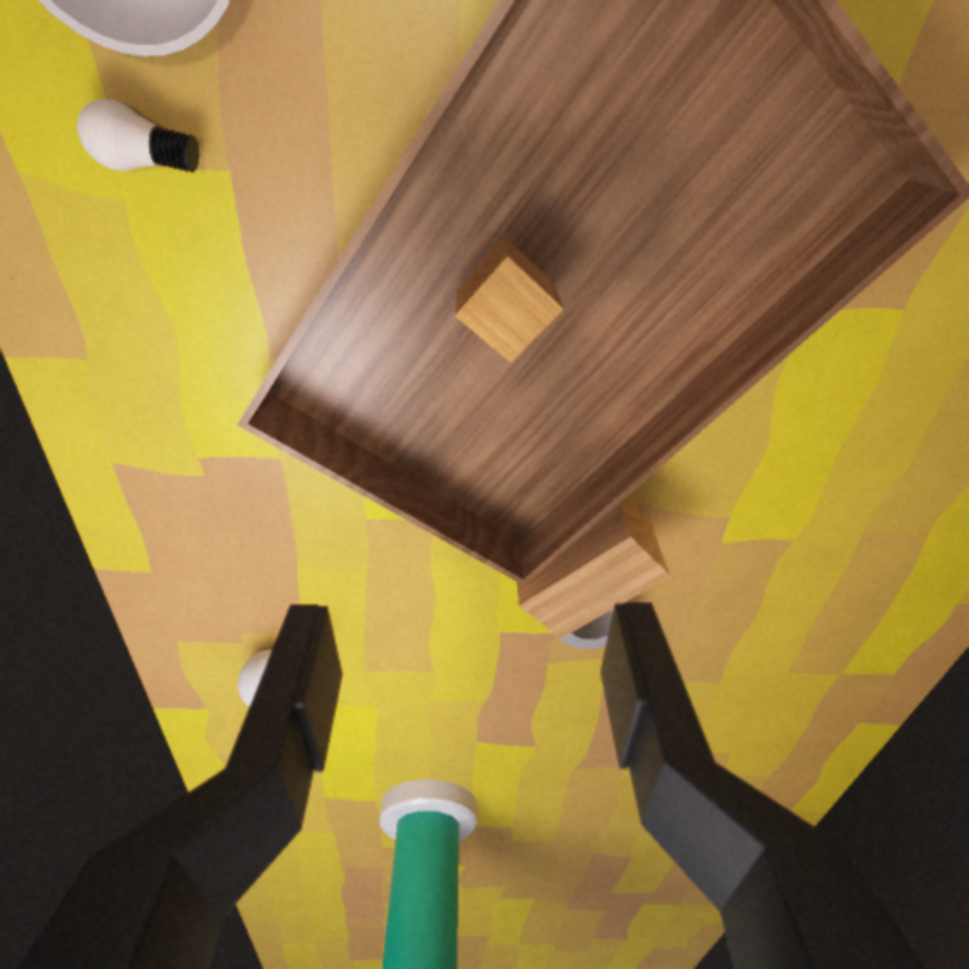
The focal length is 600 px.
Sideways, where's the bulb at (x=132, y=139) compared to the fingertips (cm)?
12.7cm to the left
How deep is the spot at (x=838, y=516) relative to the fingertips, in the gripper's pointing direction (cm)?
around 20.3cm
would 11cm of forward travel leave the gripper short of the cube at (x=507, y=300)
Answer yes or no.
yes
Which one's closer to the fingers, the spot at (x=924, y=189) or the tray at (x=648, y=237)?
the tray
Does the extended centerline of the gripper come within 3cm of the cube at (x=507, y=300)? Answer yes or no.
yes
